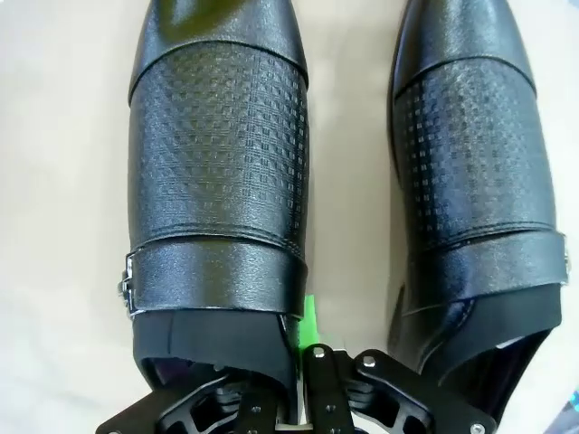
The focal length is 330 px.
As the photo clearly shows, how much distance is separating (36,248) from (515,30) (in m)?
0.324

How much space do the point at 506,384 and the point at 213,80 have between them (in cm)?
19.6

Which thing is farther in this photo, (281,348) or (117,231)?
(117,231)

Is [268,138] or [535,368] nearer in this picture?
[268,138]

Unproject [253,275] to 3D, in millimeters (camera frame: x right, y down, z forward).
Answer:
(-11, 16, 97)

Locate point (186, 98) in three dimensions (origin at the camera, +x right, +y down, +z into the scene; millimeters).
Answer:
(-35, -43, 103)

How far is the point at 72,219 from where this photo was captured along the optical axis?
17.9 centimetres

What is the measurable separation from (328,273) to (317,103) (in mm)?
97

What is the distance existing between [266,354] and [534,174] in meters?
0.127

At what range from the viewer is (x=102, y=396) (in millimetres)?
242

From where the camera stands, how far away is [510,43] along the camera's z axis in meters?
0.111

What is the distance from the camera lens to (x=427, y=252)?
12.8 centimetres

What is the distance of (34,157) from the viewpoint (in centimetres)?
16.3

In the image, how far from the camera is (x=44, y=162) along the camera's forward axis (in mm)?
165

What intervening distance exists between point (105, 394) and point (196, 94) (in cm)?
28.1

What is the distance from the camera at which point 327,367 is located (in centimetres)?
9.4

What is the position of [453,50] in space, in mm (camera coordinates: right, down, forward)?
(68, -72, 111)

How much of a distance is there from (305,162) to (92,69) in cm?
13.6

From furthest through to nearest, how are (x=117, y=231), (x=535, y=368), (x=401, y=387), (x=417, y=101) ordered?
(x=535, y=368)
(x=117, y=231)
(x=417, y=101)
(x=401, y=387)

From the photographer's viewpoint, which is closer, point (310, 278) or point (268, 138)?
point (268, 138)

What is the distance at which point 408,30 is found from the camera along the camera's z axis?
12.9 cm

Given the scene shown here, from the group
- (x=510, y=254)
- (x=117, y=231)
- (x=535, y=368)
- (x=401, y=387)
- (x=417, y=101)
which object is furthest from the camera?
(x=535, y=368)

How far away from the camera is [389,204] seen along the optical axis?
0.586 ft
